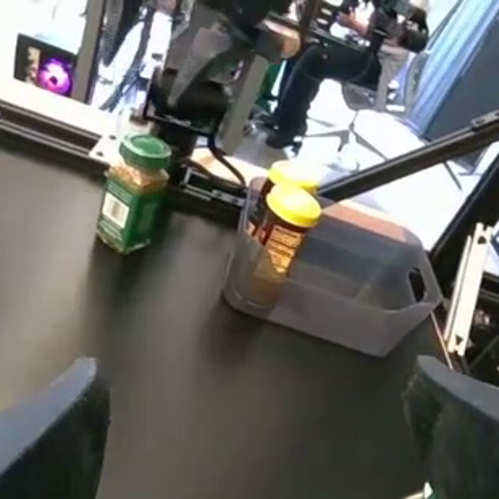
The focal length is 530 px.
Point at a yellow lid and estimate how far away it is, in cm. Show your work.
Pixel: (294, 204)
Endpoints: (270, 193), (319, 218)
Size in the image = √((319 − 270)² + (218 − 193)²) = 55 px
Actual size ≈ 4.9 cm
Distance from the camera = focal length × actual size ÷ size in the image = 530 × 4.9 ÷ 55 = 47.2 cm
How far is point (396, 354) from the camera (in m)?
0.536
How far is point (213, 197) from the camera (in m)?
0.627
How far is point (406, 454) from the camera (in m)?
0.431
